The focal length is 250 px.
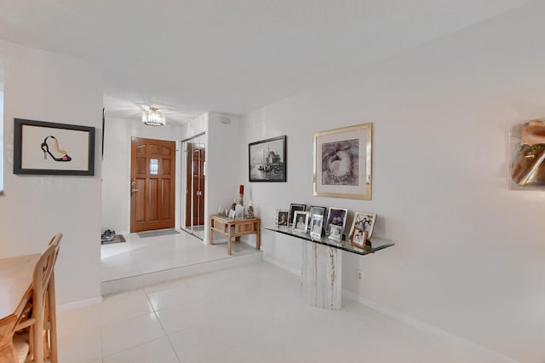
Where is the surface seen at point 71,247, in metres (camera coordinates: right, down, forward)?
(-1.95, 0.64, 2.44)

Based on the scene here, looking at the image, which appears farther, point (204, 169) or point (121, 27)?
point (204, 169)

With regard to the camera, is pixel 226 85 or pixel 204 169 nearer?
pixel 226 85

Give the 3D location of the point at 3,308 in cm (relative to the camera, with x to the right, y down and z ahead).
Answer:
(-109, 51, 102)

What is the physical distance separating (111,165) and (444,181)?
5.33 m

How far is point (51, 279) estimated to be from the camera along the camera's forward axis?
159 cm

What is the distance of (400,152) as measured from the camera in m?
2.31

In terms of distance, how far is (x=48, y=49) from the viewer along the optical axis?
7.56 feet

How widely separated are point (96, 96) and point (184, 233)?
3.18 meters

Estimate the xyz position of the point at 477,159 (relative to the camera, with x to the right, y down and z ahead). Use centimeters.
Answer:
(152, -16, 187)

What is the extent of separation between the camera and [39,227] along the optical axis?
2.31 m

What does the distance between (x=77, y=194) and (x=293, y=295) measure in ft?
8.01

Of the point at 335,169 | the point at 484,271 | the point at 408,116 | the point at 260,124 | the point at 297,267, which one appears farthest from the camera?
the point at 260,124

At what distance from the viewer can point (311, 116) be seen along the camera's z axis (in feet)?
10.4

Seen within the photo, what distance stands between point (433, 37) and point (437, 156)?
97 cm

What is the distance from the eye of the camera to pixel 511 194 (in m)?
1.73

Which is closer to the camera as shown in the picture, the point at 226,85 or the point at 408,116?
the point at 408,116

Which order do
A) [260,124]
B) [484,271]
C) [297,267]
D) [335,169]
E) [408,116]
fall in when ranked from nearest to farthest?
[484,271] < [408,116] < [335,169] < [297,267] < [260,124]

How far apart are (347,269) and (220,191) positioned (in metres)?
2.53

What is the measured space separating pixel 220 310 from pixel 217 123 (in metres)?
3.01

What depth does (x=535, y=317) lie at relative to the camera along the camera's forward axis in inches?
64.6

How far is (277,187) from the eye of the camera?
12.2 feet

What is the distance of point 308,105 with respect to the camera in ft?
10.5
